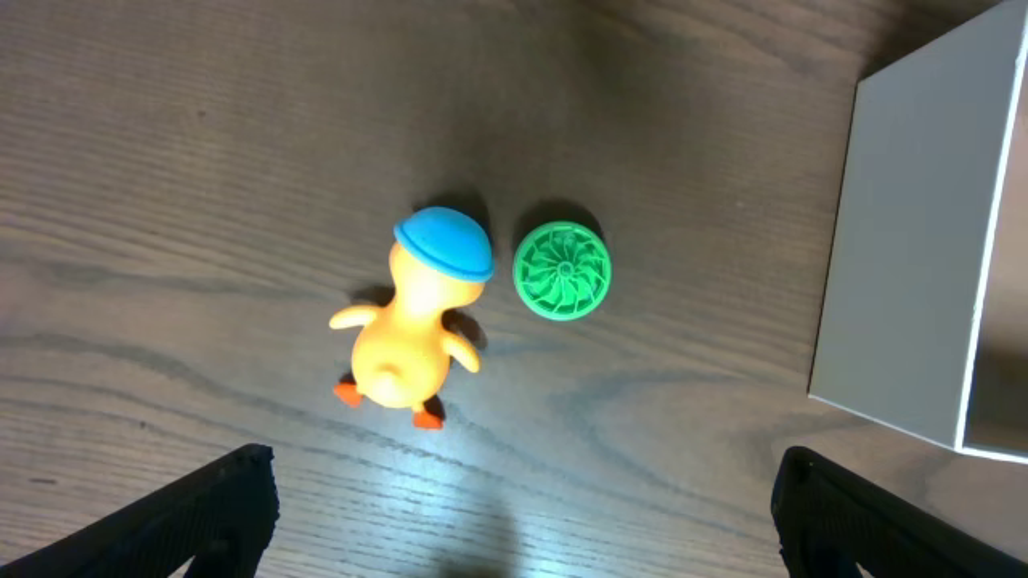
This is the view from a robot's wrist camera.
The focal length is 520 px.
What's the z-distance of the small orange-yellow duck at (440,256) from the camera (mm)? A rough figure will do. 248 mm or so.
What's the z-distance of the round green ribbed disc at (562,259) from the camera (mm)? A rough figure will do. 271 mm or so.
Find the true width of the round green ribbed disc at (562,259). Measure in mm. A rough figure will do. Looks like 50 mm.
